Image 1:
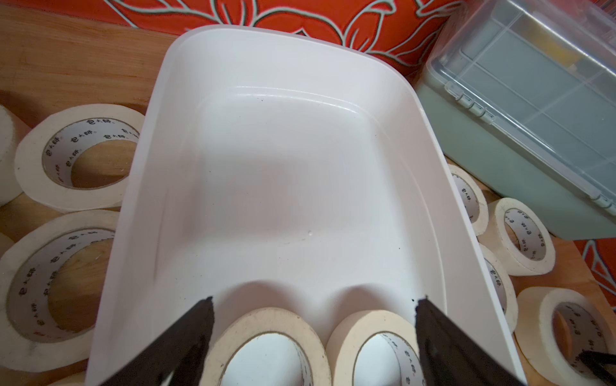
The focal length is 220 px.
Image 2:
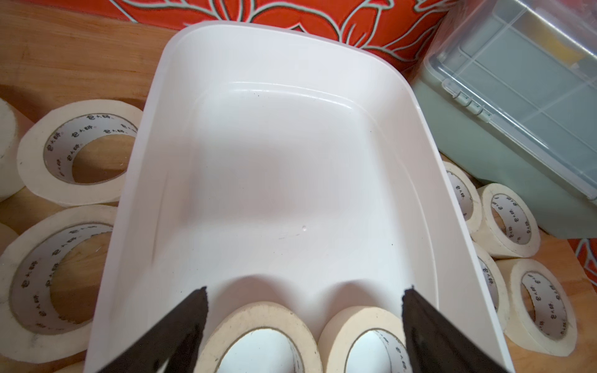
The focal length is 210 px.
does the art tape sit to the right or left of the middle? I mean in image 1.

right

